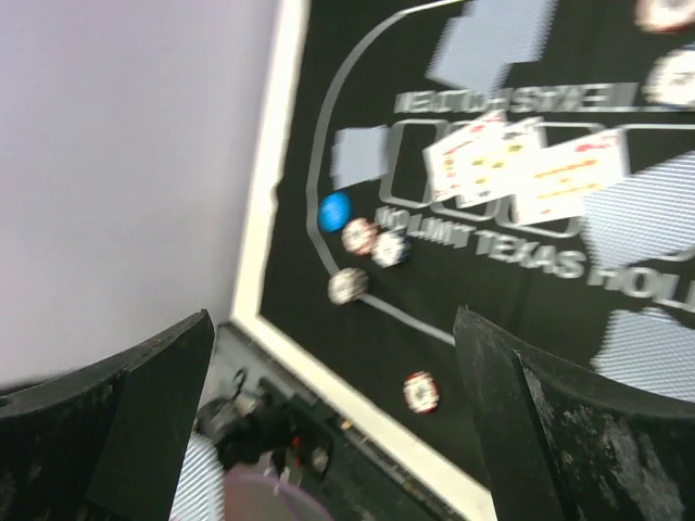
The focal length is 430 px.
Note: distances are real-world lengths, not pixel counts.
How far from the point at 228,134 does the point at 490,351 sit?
2.447ft

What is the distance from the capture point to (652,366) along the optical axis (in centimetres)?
30.5

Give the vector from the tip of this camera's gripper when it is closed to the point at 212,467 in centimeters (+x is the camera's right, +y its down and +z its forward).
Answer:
(-7.5, 10.0, 9.8)

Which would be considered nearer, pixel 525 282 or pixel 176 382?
pixel 176 382

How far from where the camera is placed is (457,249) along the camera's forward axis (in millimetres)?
434

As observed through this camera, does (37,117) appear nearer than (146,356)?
No

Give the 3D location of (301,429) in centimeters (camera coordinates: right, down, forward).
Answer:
(-7.2, 24.6, 62.8)

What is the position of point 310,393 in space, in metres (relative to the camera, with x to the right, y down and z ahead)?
(-0.059, 0.191, 0.622)

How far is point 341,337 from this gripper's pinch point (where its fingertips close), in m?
0.427

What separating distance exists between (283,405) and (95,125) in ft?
1.678

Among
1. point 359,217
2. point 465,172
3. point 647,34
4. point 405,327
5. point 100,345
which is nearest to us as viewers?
point 647,34

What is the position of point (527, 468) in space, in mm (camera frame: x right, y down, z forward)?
(37, 44, 89)

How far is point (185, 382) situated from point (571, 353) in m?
0.324

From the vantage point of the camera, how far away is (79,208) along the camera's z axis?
650mm

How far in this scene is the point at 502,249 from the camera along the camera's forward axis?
0.396 metres

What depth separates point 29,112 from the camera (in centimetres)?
58.0

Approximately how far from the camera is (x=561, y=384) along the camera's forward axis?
81 millimetres

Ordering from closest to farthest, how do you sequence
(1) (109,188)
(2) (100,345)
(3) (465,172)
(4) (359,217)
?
(3) (465,172)
(4) (359,217)
(1) (109,188)
(2) (100,345)

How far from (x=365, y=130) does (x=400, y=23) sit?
0.129 meters

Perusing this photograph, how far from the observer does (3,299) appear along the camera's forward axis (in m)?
0.619

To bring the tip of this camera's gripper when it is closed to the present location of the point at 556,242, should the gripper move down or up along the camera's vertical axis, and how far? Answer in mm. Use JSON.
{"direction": "up", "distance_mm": 37}

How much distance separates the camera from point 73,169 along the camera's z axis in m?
0.630

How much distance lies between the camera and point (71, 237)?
2.142 ft

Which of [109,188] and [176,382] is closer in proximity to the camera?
[176,382]

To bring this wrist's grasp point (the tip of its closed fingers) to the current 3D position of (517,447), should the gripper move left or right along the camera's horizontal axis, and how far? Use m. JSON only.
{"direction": "right", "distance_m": 0.043}

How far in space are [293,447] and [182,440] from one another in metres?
0.568

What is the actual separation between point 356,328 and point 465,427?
18.3 cm
